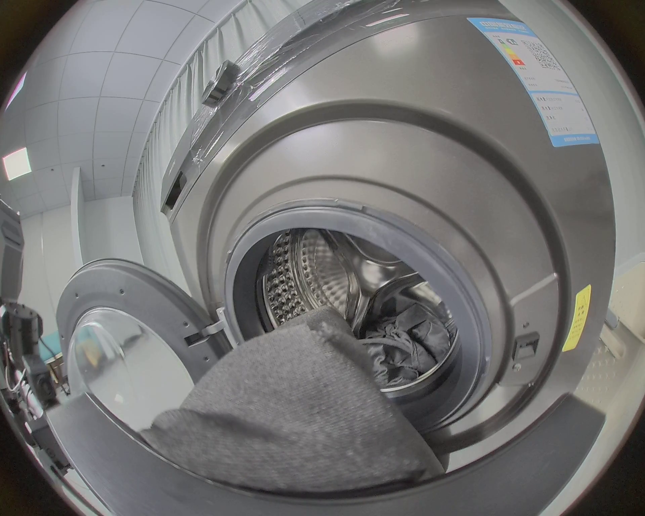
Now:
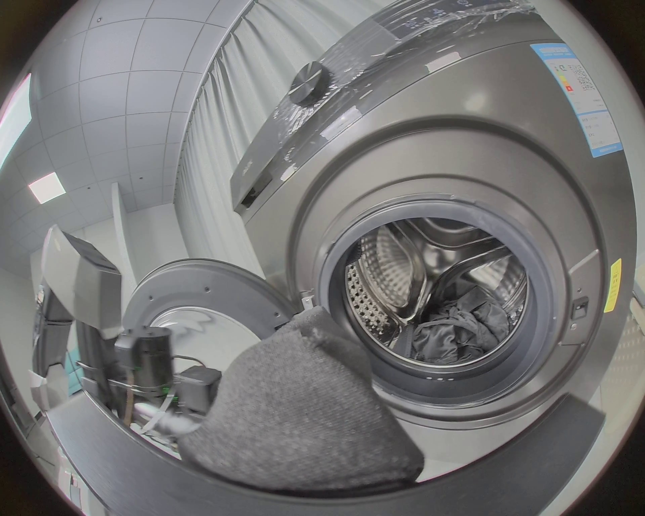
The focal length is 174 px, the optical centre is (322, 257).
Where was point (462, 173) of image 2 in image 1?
[354, 170]
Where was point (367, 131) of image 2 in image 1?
[257, 128]
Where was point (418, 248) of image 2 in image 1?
[352, 260]
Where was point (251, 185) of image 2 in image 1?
[171, 185]
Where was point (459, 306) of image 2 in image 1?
[396, 324]
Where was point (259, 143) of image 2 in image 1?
[183, 142]
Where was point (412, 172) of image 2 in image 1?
[298, 172]
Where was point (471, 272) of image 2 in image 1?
[413, 288]
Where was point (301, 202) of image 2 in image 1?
[205, 206]
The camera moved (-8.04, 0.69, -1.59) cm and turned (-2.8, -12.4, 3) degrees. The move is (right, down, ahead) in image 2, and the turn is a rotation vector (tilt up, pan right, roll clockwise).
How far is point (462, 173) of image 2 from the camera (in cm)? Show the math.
Same point in image 1: (354, 170)
Lens distortion: too large to triangulate
Estimated depth ≈ 11.8 cm
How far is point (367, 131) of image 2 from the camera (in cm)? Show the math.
Same point in image 1: (257, 128)
Lens distortion: too large to triangulate
Estimated depth ≈ 14.8 cm
